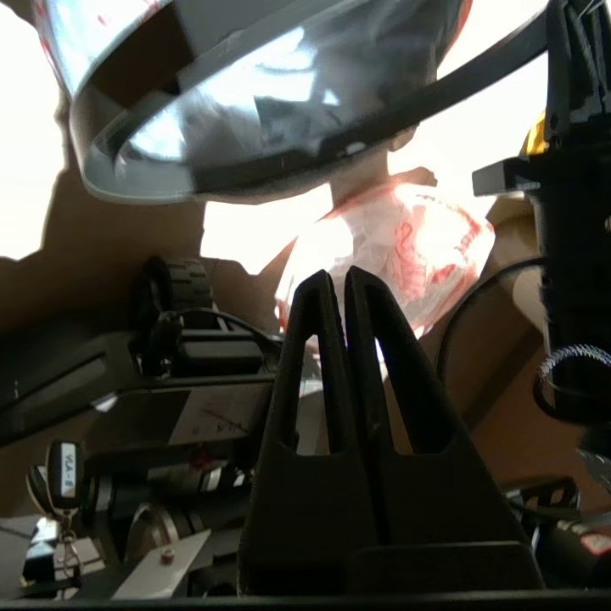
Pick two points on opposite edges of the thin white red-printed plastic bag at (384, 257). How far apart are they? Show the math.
Physical size ≈ 26.7 cm
Edges: (291, 252), (485, 264)
Apparent size = √((485 − 291)² + (264 − 252)²) = 194 px
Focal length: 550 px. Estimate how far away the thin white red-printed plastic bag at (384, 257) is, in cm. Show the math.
Distance from the camera = focal length × physical size / apparent size = 550 × 26.7 / 194 = 75.7 cm
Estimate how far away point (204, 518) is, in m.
0.494
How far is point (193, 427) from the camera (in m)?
0.570
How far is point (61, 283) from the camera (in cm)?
68.5
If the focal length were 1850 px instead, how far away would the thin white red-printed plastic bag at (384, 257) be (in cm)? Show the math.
Distance from the camera = focal length × physical size / apparent size = 1850 × 26.7 / 194 = 254.6 cm
